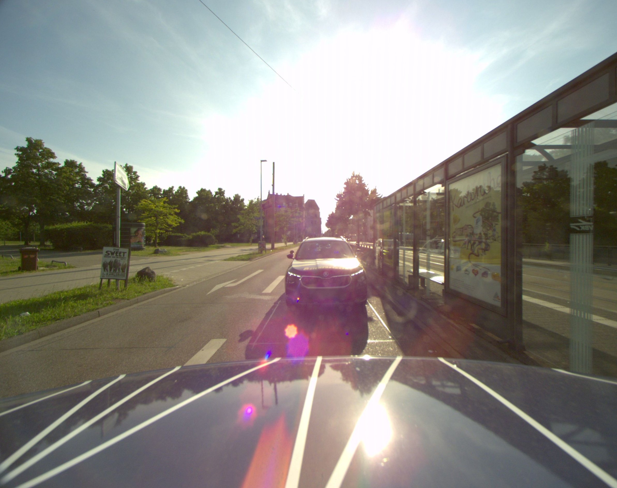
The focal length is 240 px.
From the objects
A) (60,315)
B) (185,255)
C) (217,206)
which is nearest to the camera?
(60,315)

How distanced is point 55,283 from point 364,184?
1604 centimetres

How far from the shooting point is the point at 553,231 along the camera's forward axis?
20.7 meters

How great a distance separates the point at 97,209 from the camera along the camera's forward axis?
3818cm

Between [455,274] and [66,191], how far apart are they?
45.3 metres

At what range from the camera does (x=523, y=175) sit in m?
2.36

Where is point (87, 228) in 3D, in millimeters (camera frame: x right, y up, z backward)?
(-20952, 1464, -23575)

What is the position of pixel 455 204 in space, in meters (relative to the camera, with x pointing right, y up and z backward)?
(2.28, 0.61, -3.52)

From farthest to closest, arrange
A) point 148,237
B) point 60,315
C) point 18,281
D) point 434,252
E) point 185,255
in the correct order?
1. point 148,237
2. point 434,252
3. point 185,255
4. point 18,281
5. point 60,315

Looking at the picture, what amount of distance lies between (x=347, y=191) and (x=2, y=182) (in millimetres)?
41982

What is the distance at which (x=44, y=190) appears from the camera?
34.2m

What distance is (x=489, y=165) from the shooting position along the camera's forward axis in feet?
9.11

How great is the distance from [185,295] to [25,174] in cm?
4040

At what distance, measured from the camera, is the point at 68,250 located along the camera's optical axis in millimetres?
25442

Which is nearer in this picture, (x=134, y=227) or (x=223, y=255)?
(x=223, y=255)

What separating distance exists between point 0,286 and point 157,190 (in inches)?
1700

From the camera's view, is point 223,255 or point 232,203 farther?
point 232,203

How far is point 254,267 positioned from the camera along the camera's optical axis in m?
13.8

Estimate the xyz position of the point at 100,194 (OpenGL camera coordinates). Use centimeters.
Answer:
(-3516, 848, -4179)

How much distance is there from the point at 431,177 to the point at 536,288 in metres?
6.65

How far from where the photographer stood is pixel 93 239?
78.4 feet

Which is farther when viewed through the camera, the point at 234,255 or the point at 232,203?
the point at 232,203

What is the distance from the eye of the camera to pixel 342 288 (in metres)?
4.44
